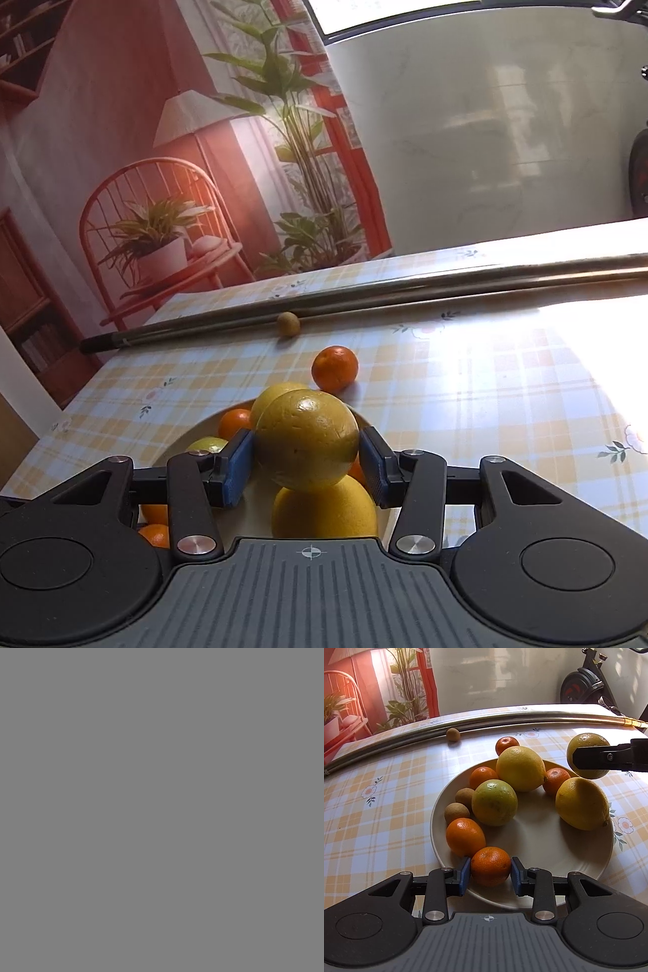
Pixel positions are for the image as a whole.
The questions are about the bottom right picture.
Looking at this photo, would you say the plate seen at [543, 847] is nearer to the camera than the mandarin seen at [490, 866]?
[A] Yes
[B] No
B
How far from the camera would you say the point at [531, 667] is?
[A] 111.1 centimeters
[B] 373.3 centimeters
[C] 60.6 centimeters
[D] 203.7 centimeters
A
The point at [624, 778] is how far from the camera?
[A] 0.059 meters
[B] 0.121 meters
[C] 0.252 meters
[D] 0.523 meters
C
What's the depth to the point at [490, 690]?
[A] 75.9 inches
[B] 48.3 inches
B
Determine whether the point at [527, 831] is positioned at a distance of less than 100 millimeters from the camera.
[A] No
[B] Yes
A
